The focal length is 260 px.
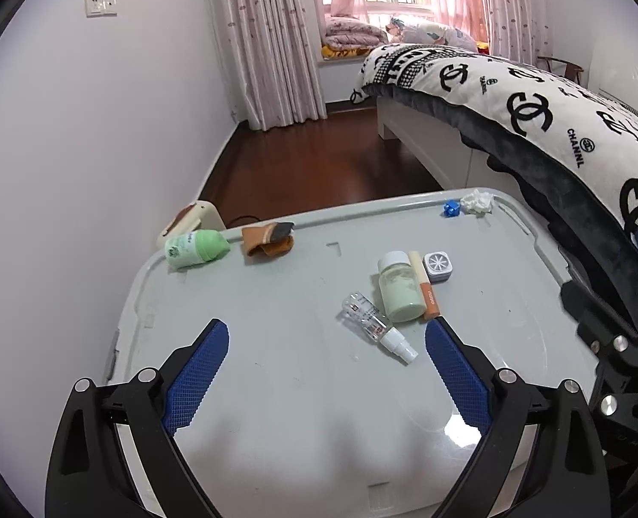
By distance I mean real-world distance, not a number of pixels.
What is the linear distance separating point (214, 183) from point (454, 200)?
1211 mm

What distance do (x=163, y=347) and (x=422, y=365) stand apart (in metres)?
0.299

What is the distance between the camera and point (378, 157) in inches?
51.59

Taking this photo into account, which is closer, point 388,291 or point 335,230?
point 388,291

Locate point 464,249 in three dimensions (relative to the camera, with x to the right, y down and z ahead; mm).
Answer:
(190, -11, 307)

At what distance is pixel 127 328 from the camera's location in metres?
0.293

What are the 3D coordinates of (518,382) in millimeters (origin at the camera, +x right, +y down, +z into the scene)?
(62, 40, 58)

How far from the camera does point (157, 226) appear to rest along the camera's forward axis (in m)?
0.759

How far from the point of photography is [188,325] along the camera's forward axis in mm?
296

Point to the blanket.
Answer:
(539, 102)

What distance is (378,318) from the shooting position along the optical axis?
245 millimetres

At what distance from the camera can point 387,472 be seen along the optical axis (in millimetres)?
161

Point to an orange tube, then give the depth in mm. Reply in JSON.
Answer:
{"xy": [426, 288], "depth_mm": 263}

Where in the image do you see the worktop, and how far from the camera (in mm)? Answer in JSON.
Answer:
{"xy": [283, 401], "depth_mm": 223}

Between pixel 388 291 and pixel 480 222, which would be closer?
pixel 388 291

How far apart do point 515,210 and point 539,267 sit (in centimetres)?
11.7

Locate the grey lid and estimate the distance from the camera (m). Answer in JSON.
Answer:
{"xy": [283, 380], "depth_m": 0.238}

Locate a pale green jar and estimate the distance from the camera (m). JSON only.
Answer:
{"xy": [399, 288], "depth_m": 0.248}

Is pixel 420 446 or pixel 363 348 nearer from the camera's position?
pixel 420 446

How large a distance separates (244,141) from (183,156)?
88.4 centimetres

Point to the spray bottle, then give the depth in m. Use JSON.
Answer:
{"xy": [377, 327], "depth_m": 0.241}

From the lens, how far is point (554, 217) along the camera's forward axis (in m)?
0.302

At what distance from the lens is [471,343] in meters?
0.226
